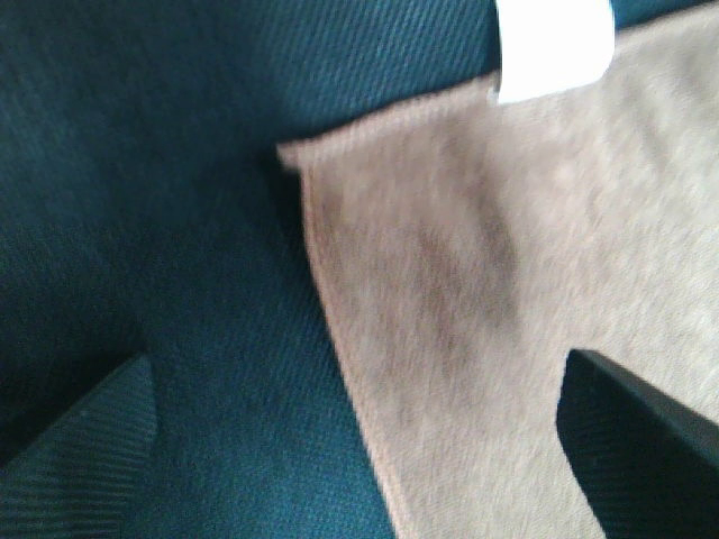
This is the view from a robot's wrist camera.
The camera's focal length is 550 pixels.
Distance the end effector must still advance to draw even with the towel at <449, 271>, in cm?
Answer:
3 centimeters
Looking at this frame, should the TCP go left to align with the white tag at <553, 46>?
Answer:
no
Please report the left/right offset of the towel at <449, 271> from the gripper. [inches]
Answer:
right by 1 inch
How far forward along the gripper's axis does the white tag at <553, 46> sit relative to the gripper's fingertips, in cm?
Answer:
5 centimeters
